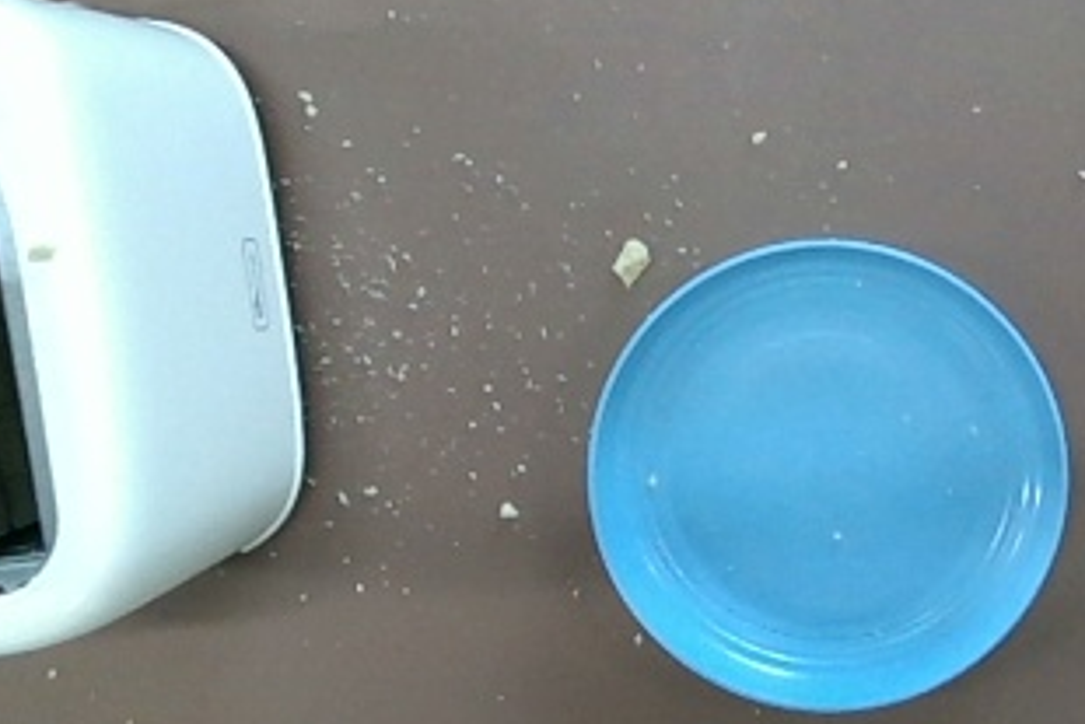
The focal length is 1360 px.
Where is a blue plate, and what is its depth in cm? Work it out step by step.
Location: (824, 452)
Edge pixels: (589, 475), (1065, 475)
Size in pixels = 1065 - 589 = 476 px
True size ≈ 19.6 cm
Depth = focal length · true size / size in pixels = 1360 · 19.6 / 476 = 56.0 cm
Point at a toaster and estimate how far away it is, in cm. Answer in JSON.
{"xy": [47, 166], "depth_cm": 42.7}
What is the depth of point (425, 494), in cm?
59.4
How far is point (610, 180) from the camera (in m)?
0.577
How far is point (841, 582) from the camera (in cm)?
57.9
